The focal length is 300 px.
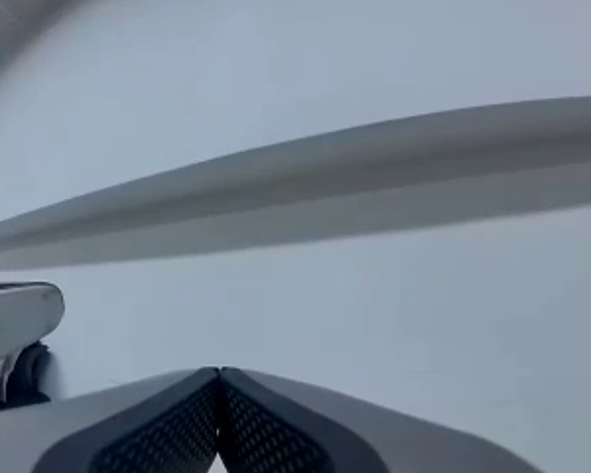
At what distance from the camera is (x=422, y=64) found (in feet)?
1.840

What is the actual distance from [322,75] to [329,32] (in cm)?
14.5

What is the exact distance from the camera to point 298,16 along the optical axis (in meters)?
0.679

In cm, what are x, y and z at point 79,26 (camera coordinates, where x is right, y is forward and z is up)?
(-104.1, 106.7, 110.0)

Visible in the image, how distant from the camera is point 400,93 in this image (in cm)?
55.2

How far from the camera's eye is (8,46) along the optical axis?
4.801 feet

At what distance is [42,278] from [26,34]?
6.729 ft

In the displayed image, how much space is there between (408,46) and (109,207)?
0.906 m

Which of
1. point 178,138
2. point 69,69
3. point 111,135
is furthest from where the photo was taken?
point 69,69

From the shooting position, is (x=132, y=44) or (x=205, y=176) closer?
(x=205, y=176)

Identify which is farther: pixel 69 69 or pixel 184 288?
pixel 69 69

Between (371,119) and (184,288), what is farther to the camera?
(184,288)

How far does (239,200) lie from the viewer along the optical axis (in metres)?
0.768

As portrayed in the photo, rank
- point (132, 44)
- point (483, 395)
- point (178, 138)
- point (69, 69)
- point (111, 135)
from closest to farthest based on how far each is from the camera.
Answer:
point (483, 395)
point (178, 138)
point (111, 135)
point (132, 44)
point (69, 69)

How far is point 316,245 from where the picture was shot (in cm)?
69.1

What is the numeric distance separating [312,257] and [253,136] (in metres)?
0.295

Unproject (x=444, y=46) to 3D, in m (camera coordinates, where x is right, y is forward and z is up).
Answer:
(0.331, 0.562, 0.393)

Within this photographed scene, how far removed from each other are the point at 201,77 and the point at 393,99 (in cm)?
47.2

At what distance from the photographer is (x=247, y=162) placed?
639mm

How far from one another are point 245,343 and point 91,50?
1.292 meters

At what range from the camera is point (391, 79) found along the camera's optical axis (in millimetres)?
565

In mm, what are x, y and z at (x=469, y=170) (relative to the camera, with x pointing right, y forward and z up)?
(406, 663, 148)

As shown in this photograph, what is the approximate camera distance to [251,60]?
0.667 metres
